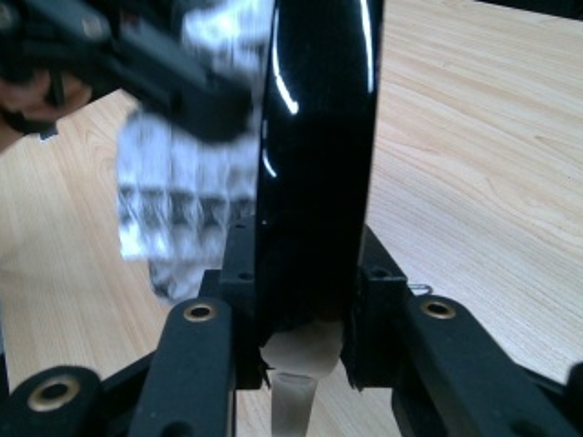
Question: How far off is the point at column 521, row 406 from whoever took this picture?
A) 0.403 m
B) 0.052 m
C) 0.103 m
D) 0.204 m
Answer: B)

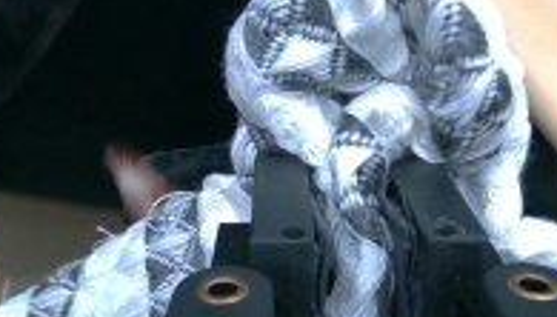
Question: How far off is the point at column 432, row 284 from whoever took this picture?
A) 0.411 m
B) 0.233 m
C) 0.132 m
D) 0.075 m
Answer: D)

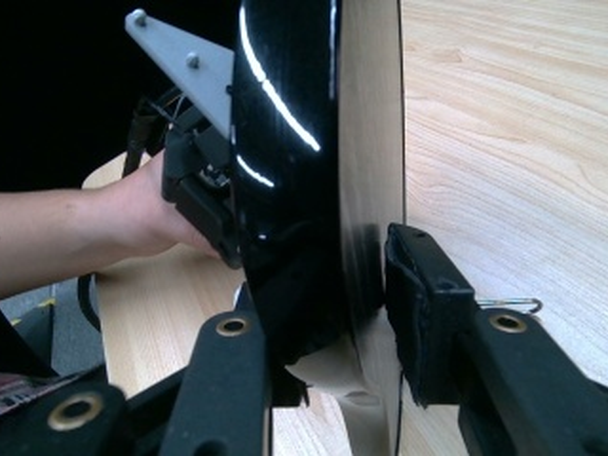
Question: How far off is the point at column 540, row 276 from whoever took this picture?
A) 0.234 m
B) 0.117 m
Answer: A)

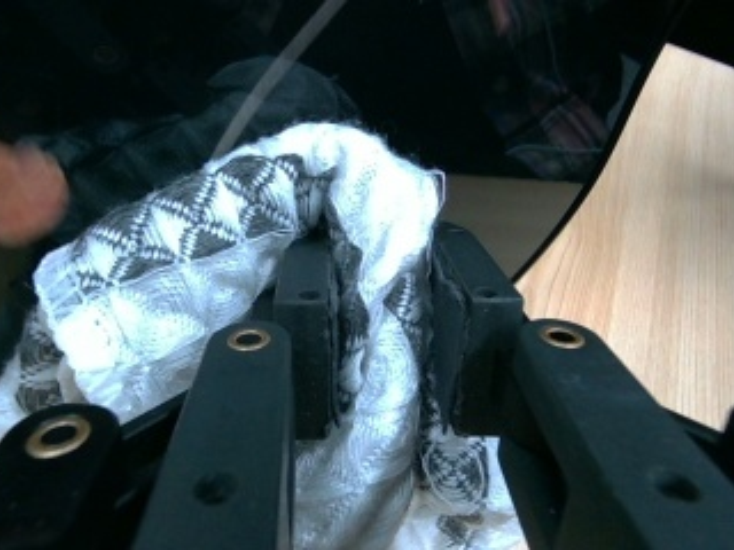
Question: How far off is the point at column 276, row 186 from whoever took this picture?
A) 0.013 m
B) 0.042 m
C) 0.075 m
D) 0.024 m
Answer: C)

